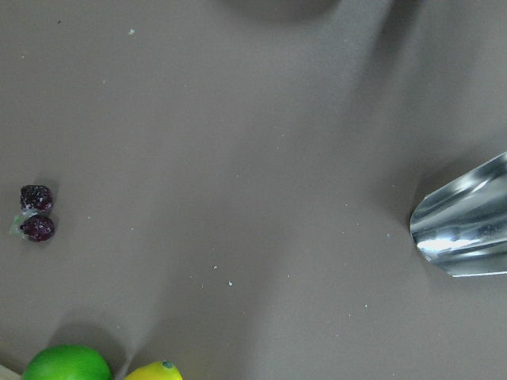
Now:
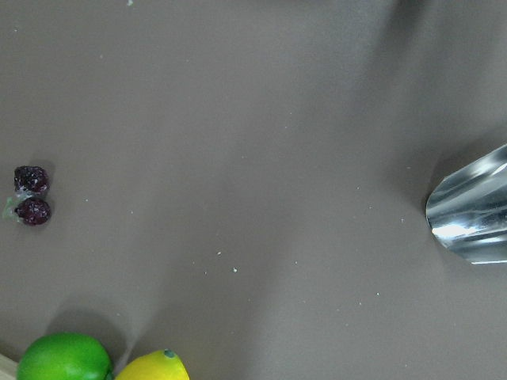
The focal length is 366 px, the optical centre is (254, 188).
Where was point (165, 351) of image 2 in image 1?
[164, 363]
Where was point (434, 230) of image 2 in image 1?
[419, 244]
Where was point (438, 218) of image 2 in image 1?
[422, 233]
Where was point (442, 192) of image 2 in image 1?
[425, 209]
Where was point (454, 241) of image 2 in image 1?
[439, 255]
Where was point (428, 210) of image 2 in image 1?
[412, 225]
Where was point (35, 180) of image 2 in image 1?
[40, 199]
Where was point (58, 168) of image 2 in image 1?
[61, 186]
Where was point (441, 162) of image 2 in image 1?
[424, 181]
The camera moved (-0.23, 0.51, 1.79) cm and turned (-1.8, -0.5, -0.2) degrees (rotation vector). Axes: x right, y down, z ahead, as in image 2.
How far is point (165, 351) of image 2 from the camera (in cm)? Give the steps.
In image 1: (164, 363)
Lens distortion: small
Corrected for the turn = (164, 363) rotated by (1.8, 0.5, 0.2) degrees = (168, 348)
Shift in x = 168 − 165 = 3 px, too small to triangulate
Estimated depth ≈ 28.5 cm
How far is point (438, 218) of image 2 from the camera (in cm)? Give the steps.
In image 1: (422, 233)
Lens distortion: small
Corrected for the turn = (422, 233) rotated by (1.8, 0.5, 0.2) degrees = (425, 222)
Shift in x = 425 − 438 = -13 px
Pixels from centre = 425 − 254 = 171 px
Depth = (focal length × move right − pixels from centre × move ahead) ÷ shift = (366 × (-0.23) − 171 × 1.79) ÷ (-13) = (-84.18 − 306.09) ÷ (-13) = -390.27 ÷ (-13) = 30.0 cm
